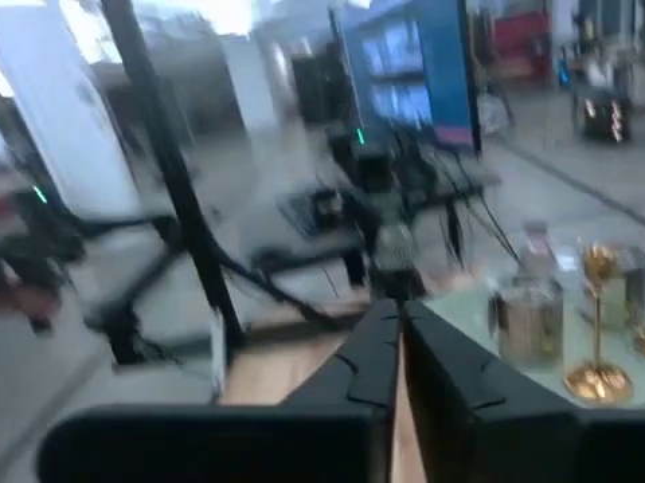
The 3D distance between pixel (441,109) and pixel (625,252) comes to 0.7 metres.
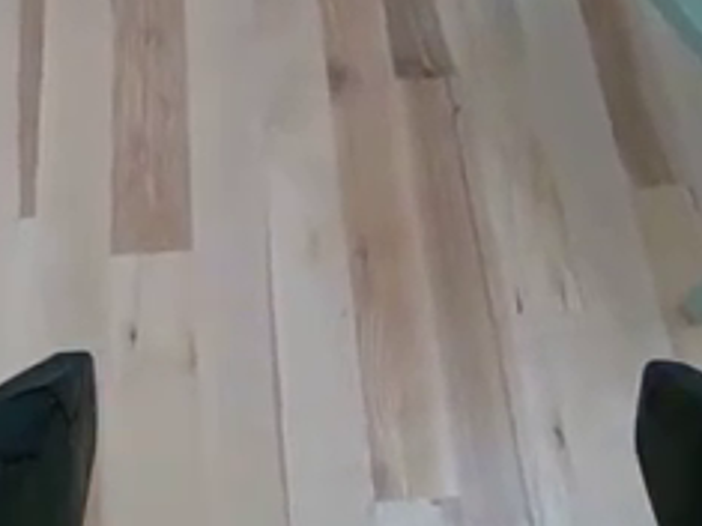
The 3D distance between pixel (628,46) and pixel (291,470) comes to 0.4 metres.
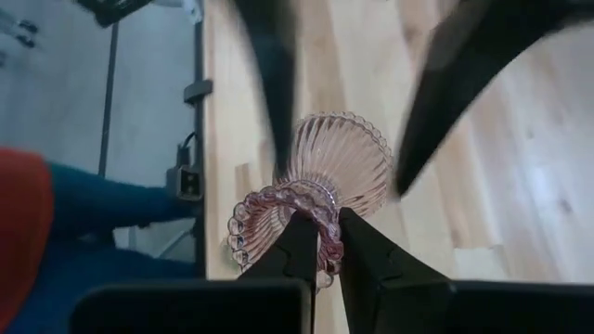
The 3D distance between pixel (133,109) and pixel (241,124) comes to 1.8 metres.
